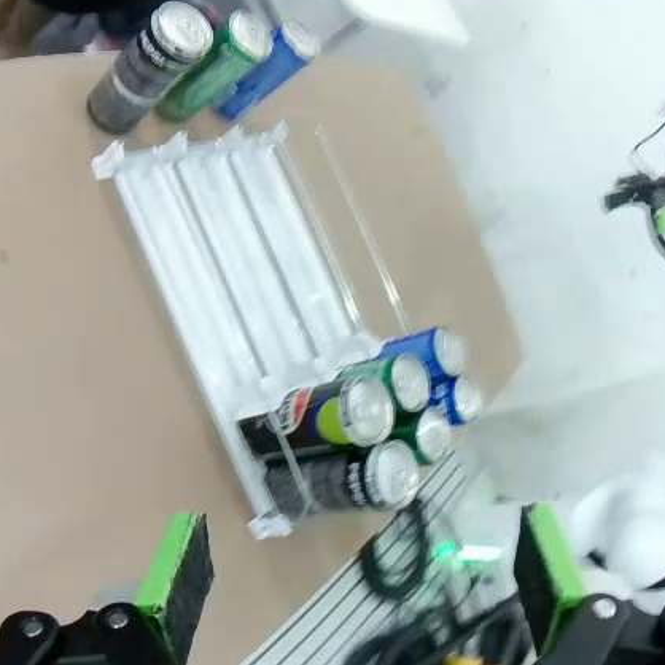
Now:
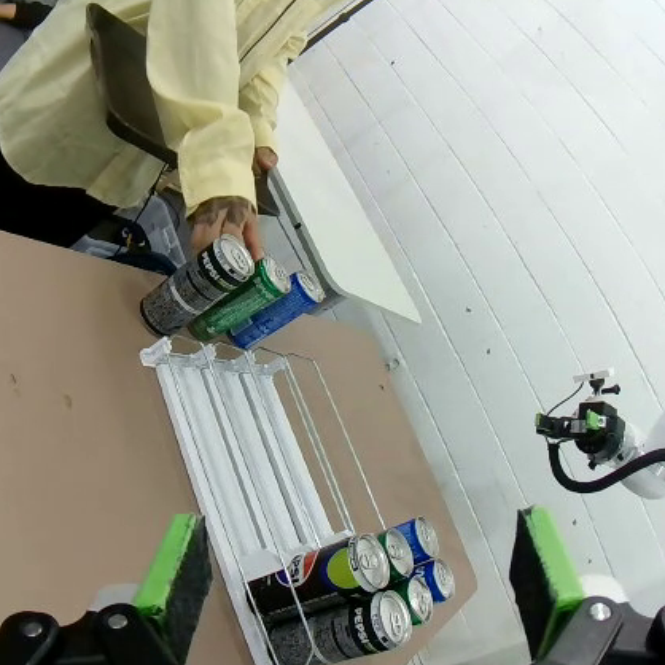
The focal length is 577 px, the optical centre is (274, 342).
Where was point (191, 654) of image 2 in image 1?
hidden
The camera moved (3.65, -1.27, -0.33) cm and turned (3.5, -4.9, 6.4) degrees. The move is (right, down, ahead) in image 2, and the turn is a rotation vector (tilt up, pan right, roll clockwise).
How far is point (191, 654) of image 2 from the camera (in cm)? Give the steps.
Match in image 1: hidden, so can't triangulate
Depth ≈ 46.5 cm
